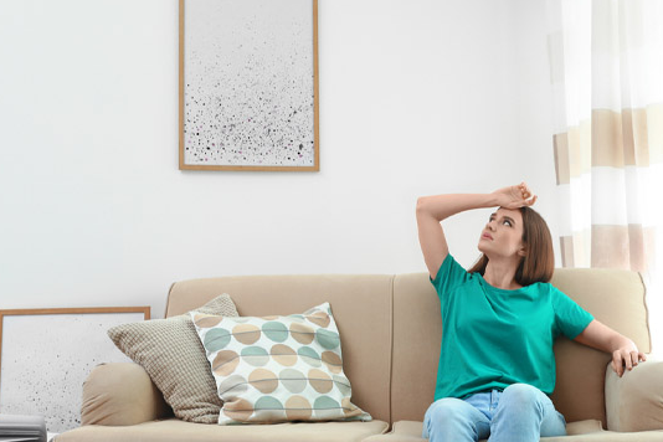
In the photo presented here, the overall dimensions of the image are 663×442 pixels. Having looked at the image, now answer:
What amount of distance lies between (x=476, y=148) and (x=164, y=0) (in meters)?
1.49

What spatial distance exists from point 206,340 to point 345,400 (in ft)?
1.56

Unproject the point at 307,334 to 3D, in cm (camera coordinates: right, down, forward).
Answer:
(-8, 37, 225)

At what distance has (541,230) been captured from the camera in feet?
7.09

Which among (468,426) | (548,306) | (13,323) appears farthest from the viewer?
(13,323)

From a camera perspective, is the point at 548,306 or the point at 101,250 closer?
the point at 548,306

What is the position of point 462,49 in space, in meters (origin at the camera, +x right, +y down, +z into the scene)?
(0.58, -0.77, 3.08)

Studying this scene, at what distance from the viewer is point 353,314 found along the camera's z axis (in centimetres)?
236

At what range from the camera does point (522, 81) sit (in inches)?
122

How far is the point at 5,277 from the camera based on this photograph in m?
2.80

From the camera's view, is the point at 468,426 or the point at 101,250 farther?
the point at 101,250

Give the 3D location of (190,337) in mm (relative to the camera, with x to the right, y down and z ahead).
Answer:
(-451, 372, 2215)

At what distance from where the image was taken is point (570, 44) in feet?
9.23

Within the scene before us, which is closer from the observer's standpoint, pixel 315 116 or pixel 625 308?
pixel 625 308

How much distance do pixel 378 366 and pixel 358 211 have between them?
856 millimetres

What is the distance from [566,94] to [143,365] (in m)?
1.94

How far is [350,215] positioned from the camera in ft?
9.69

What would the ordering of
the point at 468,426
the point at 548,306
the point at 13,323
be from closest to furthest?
the point at 468,426, the point at 548,306, the point at 13,323

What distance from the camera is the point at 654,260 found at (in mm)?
2374

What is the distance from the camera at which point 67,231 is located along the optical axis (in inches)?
112

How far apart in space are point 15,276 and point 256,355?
124 cm

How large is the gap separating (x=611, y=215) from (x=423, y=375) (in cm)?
91

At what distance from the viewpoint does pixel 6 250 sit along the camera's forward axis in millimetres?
2810
